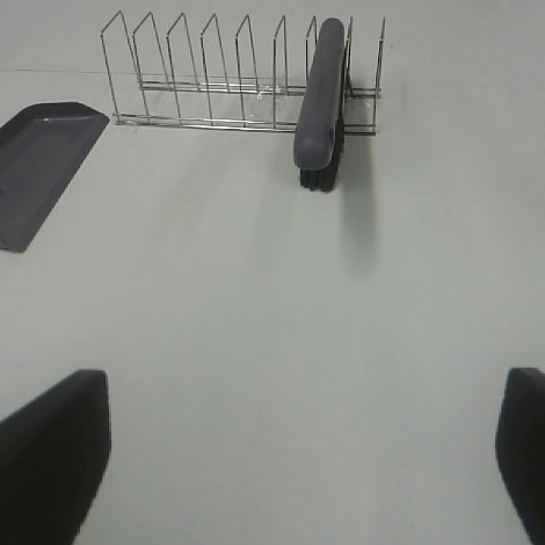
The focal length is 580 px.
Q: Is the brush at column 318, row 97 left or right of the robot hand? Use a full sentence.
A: Relative to my fingers, the brush at column 318, row 97 is on my right.
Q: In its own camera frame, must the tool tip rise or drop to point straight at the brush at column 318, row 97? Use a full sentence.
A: In the wrist camera image, pointing straight at the brush at column 318, row 97 requires the gripper to move up.
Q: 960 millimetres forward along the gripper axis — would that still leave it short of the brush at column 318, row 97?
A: Nope
